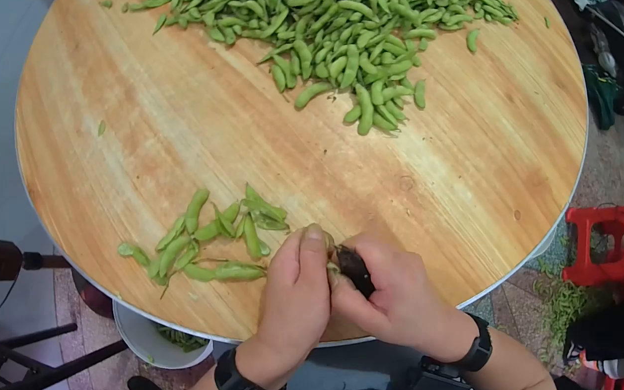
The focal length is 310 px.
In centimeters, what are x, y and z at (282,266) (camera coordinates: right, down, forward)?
(-2.4, 5.8, 24.2)

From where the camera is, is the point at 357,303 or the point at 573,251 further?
the point at 573,251

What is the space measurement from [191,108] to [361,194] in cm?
22.6

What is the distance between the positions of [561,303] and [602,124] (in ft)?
3.943

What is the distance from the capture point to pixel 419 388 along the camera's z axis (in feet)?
0.761

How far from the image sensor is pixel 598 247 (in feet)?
3.544

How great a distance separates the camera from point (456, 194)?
0.334 meters

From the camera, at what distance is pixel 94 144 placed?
32.3 cm

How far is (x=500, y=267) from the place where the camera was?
31.7 cm

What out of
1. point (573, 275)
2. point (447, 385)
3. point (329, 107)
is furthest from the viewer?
point (573, 275)

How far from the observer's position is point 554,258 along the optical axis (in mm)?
1090

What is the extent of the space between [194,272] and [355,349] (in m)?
0.205

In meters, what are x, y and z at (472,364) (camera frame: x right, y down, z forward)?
(0.151, 0.161, 0.228)

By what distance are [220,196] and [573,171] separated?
519 mm

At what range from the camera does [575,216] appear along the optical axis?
107.2 cm

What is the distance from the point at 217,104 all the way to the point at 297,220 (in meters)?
0.169

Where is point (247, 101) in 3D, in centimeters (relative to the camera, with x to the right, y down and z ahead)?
(-7.7, -11.1, 34.4)

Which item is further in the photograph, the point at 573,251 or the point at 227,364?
the point at 573,251

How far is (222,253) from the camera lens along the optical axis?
307 mm

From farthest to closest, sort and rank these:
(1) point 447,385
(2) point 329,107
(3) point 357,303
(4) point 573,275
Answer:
(4) point 573,275 > (2) point 329,107 > (1) point 447,385 > (3) point 357,303

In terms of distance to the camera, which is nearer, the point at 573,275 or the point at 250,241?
the point at 250,241

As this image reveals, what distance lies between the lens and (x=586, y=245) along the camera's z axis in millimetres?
975

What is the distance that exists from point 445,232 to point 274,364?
232 millimetres
